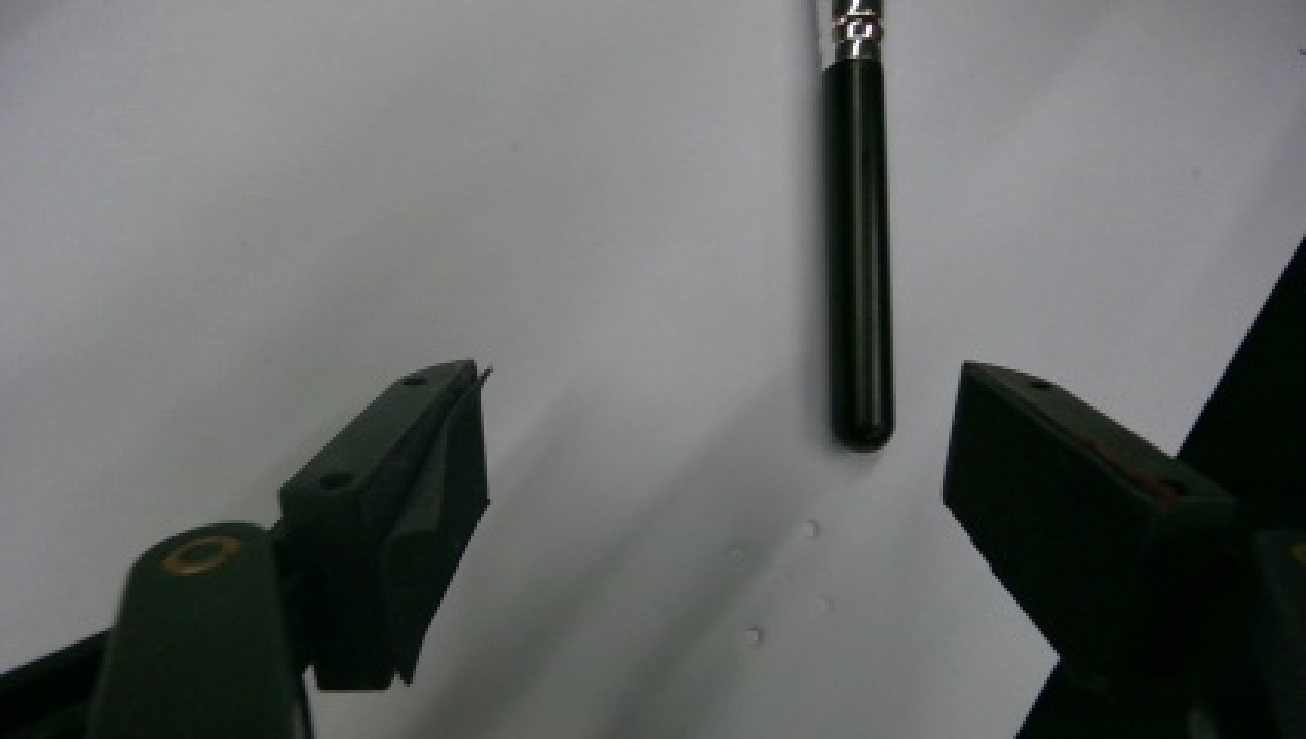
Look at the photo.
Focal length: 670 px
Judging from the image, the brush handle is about 75mm long.
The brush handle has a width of 11mm.
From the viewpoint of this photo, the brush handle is 125mm away.
